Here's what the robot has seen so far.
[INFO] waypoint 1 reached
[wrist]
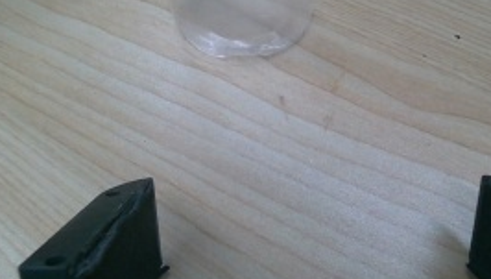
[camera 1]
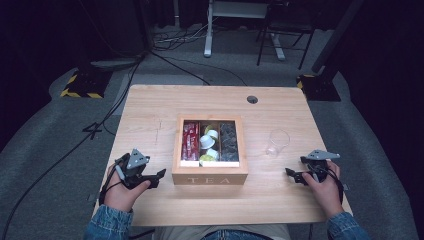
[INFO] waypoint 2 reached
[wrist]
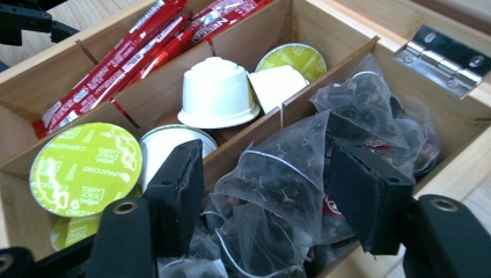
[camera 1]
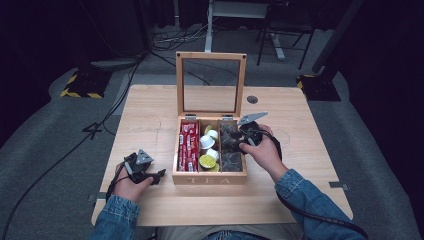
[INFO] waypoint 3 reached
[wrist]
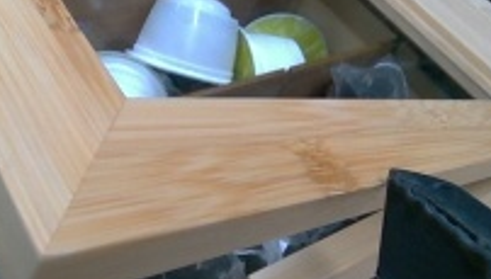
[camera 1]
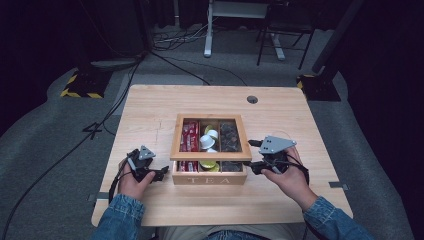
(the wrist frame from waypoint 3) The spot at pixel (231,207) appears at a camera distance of 8 centimetres.
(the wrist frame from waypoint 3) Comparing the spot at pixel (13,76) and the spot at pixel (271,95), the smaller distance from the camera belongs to the spot at pixel (13,76).
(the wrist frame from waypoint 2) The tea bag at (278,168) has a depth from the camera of 11 centimetres.
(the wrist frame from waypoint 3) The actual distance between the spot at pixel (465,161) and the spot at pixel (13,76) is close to 13 centimetres.
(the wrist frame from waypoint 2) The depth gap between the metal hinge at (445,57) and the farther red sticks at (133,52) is 5 centimetres.
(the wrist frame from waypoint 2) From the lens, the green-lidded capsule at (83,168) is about 13 centimetres away.
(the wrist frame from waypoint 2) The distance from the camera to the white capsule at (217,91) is 14 centimetres.
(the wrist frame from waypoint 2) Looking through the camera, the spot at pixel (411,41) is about 13 centimetres away.
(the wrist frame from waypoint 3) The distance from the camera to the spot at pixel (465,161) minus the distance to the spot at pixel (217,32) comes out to -7 centimetres.
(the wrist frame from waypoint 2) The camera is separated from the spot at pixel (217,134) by 16 centimetres.
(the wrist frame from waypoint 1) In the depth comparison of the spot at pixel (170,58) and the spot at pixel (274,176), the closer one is the spot at pixel (274,176).
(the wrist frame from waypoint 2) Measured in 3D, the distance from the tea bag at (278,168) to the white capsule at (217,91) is 6 centimetres.
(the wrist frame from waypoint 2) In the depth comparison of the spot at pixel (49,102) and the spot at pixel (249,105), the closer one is the spot at pixel (249,105).
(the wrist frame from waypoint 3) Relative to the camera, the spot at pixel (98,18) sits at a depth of 23 centimetres.
